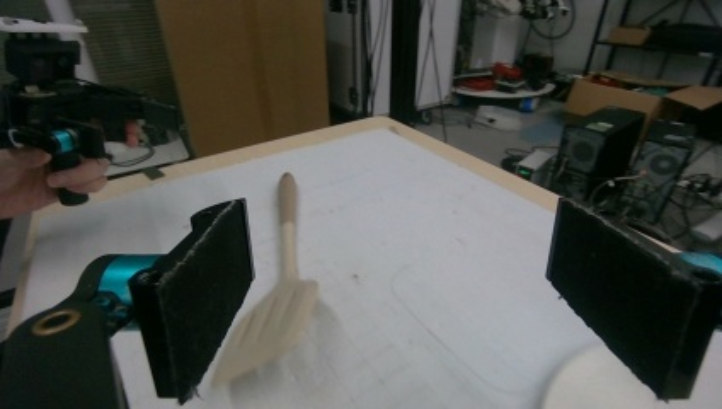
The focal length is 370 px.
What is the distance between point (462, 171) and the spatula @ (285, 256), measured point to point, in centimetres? It's about 28.3 centimetres.
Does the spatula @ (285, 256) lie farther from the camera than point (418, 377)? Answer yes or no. Yes.
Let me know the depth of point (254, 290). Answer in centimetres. Estimated at 32.9 centimetres.
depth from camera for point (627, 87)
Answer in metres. Somewhere near 2.356 metres.
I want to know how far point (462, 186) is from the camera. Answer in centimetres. Its depth is about 48.2 centimetres.
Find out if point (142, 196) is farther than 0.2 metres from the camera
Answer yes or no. Yes.
